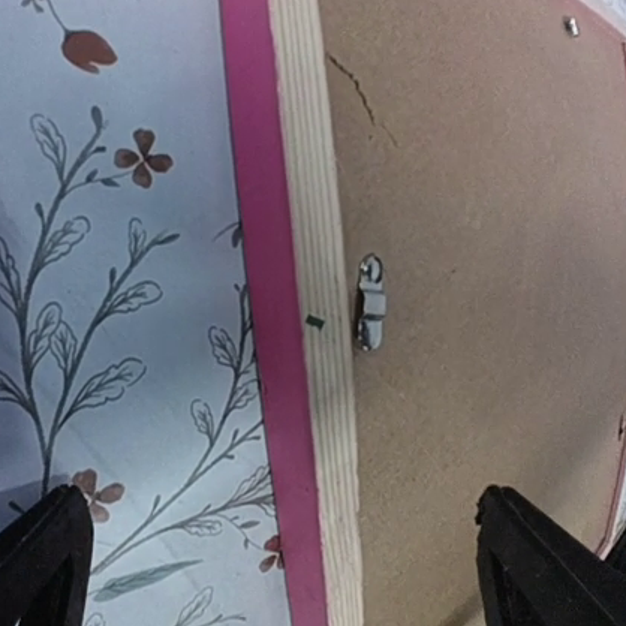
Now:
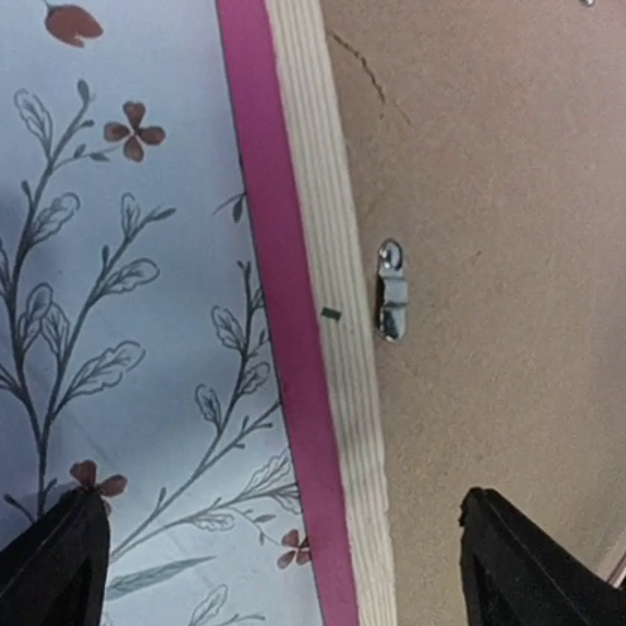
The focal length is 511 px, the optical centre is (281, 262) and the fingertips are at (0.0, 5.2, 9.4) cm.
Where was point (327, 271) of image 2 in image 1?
[313, 282]
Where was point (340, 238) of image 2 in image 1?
[327, 252]
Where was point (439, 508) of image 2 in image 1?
[406, 512]
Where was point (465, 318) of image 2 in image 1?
[437, 332]
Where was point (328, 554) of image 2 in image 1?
[301, 556]
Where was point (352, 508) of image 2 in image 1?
[326, 509]
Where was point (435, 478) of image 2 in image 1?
[402, 484]
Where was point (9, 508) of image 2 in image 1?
[13, 514]
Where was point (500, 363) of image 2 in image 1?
[469, 377]
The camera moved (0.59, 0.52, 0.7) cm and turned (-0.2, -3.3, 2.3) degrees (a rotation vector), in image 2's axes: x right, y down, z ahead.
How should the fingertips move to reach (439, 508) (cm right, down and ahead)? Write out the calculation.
In image 1: (406, 512)
Lens distortion: too large to triangulate
Depth ≈ 14.1 cm
Right of the camera ≈ 4.9 cm
Down from the camera ≈ 7.6 cm
From the fingertips = (right, down, depth) − fingertips = (4.9, 7.6, 14.1) − (0.0, 5.2, 9.4) = (4.9, 2.4, 4.7) cm
Between the fingers? no
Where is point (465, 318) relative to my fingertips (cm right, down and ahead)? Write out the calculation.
In image 1: (437, 332)
Lens distortion: small
With the camera's turn undone = (437, 332) rotated by (0.2, 3.3, -2.3) degrees = (472, 325)
Shift in x = 472 − 465 = 7 px, too small to triangulate
Depth ≈ 14.1 cm
Right of the camera ≈ 5.3 cm
Down from the camera ≈ 1.6 cm
From the fingertips = (right, down, depth) − fingertips = (5.3, 1.6, 14.1) − (0.0, 5.2, 9.4) = (5.3, -3.6, 4.7) cm
Between the fingers? no
